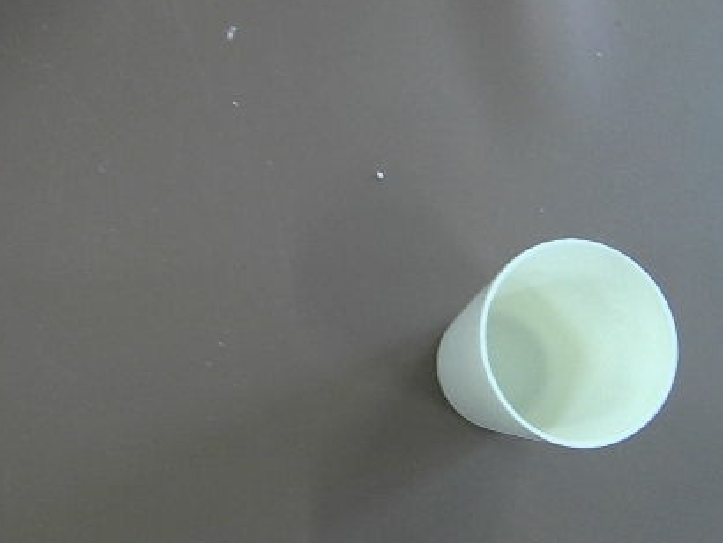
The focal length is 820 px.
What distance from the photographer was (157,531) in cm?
33.2

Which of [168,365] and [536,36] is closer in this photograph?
[168,365]

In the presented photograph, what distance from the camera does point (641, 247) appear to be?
413mm

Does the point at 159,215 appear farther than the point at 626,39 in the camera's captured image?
No

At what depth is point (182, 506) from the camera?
0.337 m

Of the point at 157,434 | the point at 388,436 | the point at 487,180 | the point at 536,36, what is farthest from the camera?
the point at 536,36

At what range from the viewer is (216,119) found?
0.380 meters

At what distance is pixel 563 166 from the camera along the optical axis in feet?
1.361

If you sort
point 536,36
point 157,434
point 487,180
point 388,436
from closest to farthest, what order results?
point 157,434 → point 388,436 → point 487,180 → point 536,36

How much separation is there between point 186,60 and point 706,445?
305 mm

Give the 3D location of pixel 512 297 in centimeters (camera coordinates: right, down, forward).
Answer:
(6.9, 1.2, 37.8)

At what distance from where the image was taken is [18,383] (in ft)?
1.094

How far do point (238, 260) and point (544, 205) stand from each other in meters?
0.152

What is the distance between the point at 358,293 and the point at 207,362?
0.075 metres

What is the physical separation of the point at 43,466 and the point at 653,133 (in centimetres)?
33.4

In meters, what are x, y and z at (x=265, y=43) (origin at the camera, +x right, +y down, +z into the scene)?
(-0.047, -0.111, 0.395)

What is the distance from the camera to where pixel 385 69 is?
40.6cm

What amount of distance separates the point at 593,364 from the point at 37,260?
24.3 centimetres

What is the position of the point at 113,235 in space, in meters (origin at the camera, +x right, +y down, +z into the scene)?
(-0.109, -0.016, 0.357)

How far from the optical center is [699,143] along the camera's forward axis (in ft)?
1.429

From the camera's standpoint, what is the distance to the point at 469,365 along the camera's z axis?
0.320 m

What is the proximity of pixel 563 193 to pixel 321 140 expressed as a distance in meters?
0.123

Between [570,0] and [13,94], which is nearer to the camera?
[13,94]
